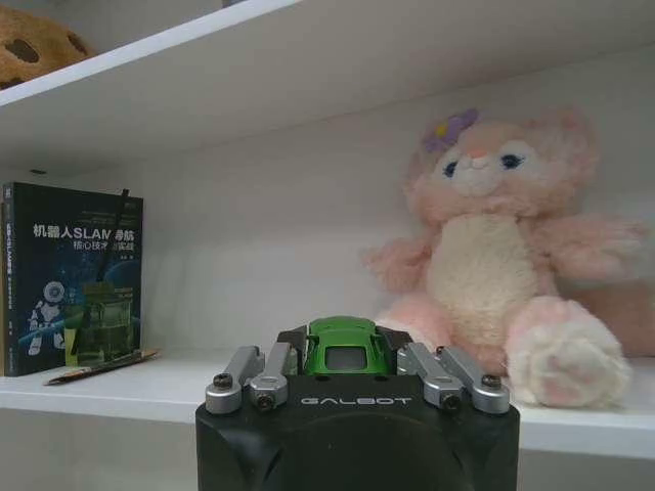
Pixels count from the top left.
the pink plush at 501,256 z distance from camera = 359 millimeters.
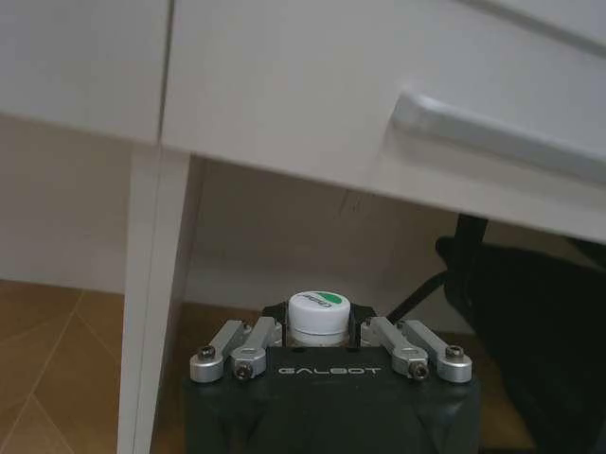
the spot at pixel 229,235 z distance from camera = 780 millimeters.
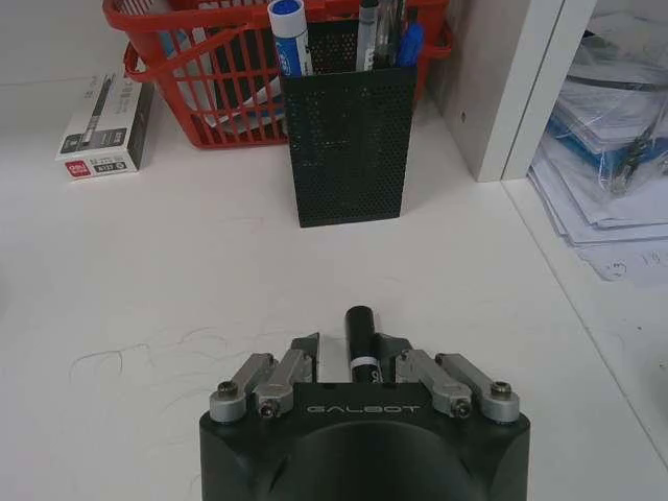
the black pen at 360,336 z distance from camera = 215 millimeters.
